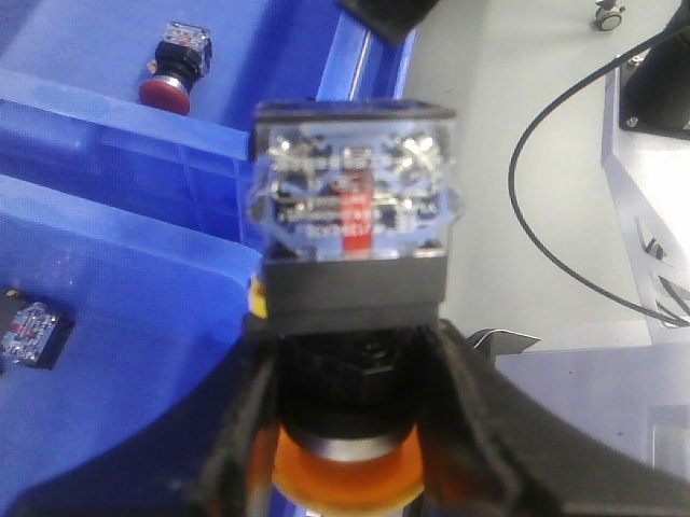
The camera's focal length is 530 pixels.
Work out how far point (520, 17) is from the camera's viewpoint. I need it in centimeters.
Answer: 151.0
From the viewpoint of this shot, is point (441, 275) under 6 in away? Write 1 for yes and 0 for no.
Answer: 1
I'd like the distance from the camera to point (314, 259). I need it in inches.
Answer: 3.9
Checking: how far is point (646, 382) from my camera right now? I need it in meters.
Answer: 0.585
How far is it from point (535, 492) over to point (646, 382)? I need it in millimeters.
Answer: 620
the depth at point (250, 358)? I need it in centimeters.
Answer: 10.1
